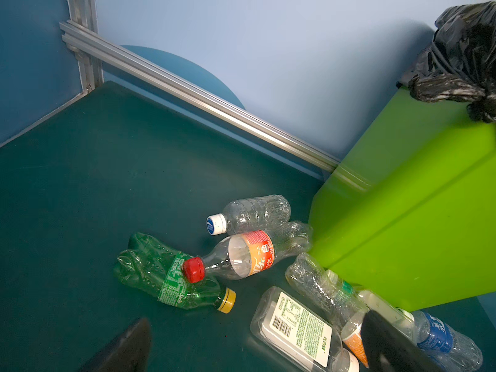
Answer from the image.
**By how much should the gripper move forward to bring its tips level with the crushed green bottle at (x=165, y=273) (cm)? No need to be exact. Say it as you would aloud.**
twelve centimetres

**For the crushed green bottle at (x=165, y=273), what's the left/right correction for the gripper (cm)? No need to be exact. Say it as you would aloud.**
left by ten centimetres

